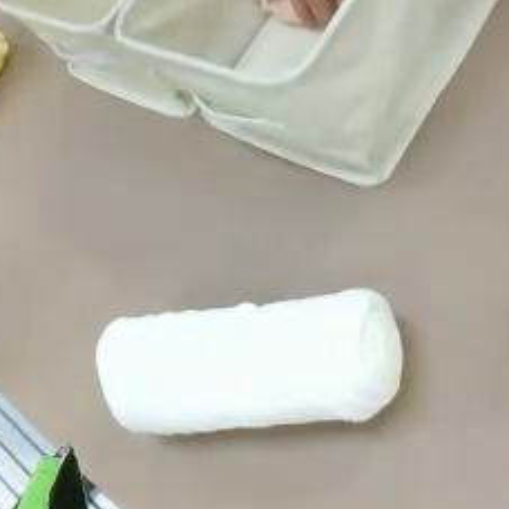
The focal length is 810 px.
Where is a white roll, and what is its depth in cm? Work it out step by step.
Position in the image: (300, 360)
Endpoints: (245, 304), (254, 427)
Size in pixels = √((254 − 245)² + (427 − 304)²) = 123 px
Actual size ≈ 8.3 cm
Distance from the camera = focal length × actual size / size in pixels = 810 × 8.3 / 123 = 54.7 cm
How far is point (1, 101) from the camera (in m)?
0.929
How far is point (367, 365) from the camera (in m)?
0.502
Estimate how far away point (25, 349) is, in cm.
73.8
